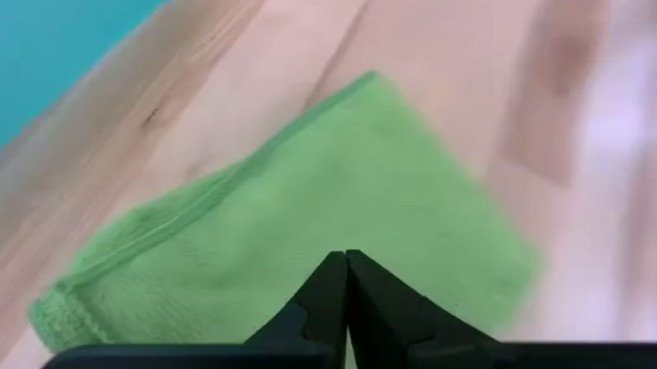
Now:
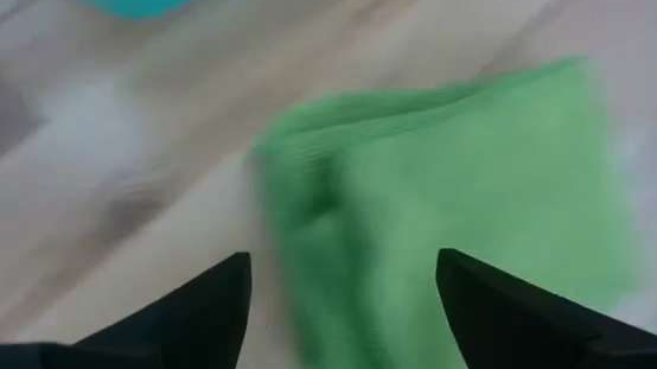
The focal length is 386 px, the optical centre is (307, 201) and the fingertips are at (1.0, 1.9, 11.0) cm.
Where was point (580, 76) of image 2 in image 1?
[385, 87]
